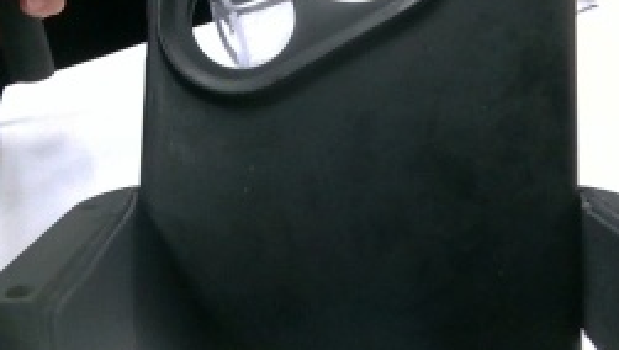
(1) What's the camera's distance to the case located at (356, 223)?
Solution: approximately 8.0 centimetres
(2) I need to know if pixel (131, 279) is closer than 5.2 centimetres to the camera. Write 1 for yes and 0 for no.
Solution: 0
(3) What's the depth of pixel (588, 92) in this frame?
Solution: approximately 28.8 centimetres
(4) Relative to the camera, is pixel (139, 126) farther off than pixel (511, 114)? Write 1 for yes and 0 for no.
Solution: 1
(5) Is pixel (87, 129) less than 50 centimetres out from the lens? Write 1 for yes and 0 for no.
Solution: 1
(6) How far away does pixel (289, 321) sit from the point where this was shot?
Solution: approximately 7.9 centimetres
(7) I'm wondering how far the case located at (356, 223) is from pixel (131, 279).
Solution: approximately 3.5 centimetres
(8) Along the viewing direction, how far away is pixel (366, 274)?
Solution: approximately 7.9 centimetres
